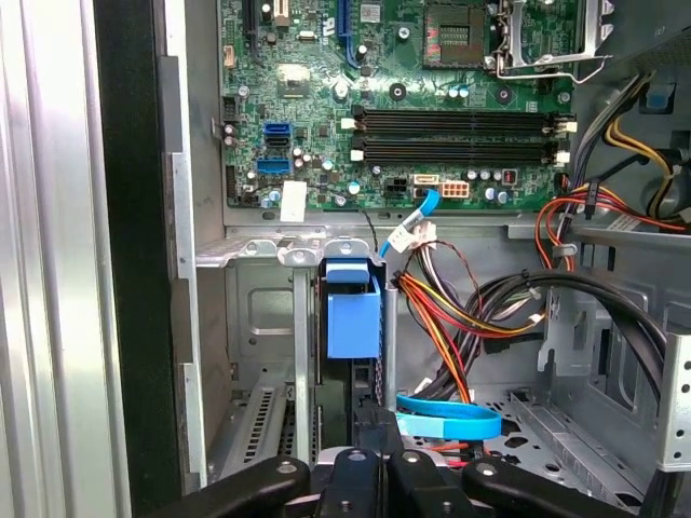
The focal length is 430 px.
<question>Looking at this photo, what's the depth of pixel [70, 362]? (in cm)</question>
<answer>32.7 centimeters, roughly.</answer>
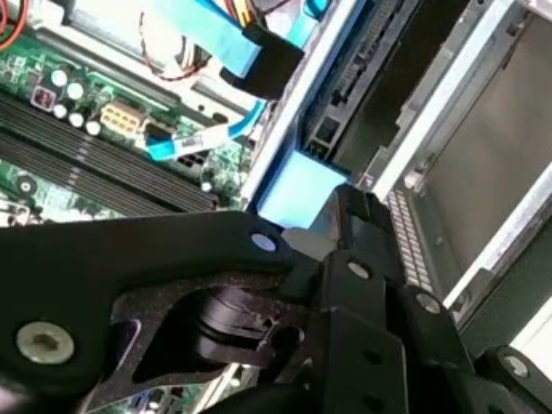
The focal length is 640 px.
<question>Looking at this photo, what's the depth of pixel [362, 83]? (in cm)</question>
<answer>19.8 centimeters, roughly.</answer>
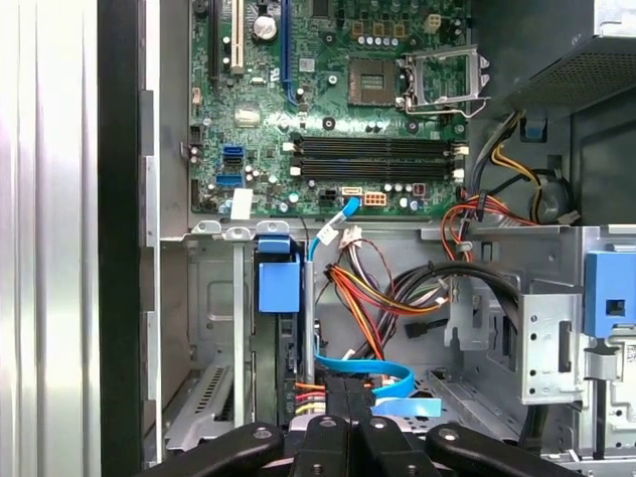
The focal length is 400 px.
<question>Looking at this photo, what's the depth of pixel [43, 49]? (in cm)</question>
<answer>34.7 centimeters, roughly.</answer>
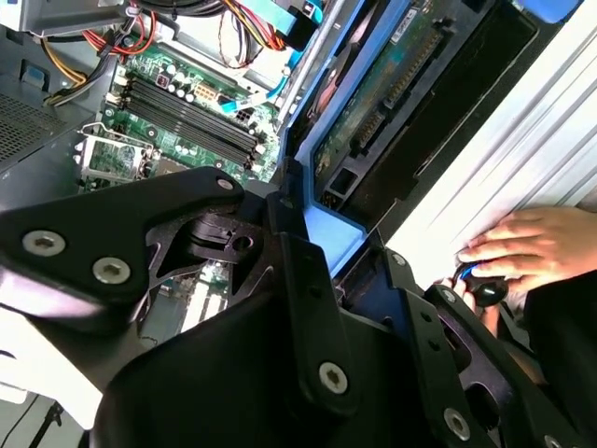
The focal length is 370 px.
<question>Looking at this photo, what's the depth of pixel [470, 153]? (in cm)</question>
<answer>40.6 centimeters, roughly.</answer>
